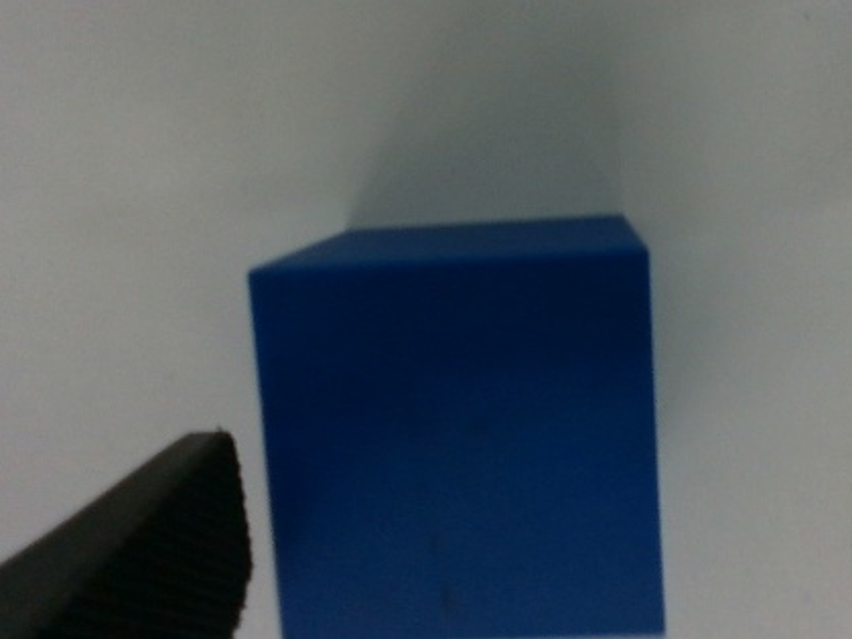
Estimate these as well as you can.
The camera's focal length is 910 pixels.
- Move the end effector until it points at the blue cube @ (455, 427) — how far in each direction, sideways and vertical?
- Left 0.014 m and up 0.011 m.
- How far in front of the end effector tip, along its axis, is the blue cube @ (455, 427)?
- 0.007 m.
